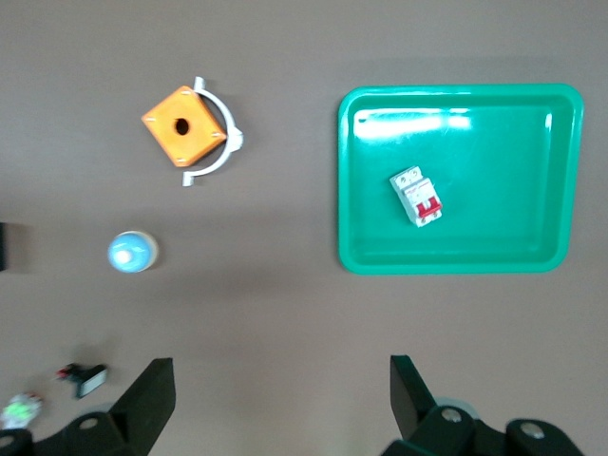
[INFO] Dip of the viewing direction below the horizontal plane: 80 deg
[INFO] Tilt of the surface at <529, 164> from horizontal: 0 deg
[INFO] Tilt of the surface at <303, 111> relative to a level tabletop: 0 deg
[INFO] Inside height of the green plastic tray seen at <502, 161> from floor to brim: 0.027 m
